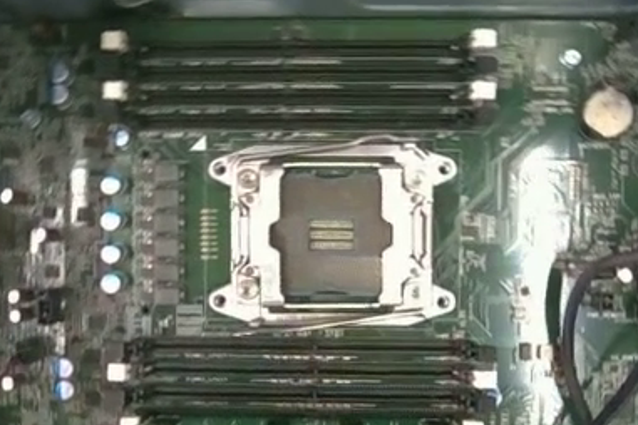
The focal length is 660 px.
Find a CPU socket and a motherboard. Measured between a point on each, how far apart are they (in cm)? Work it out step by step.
CPU socket: at (330, 216), depth ~ 27.6 cm
Motherboard: at (278, 241), depth ~ 27.7 cm
Offset across the image ~ 2.4 cm
Depth offset = 27.7 - 27.6 = 0.1 cm
Straight-line distance = sqrt(offset across the image**2 + depth offset**2) = sqrt(2.4**2 + 0.1**2) = 2.4 cm
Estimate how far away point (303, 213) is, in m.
0.276
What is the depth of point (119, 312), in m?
0.283
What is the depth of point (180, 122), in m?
0.280
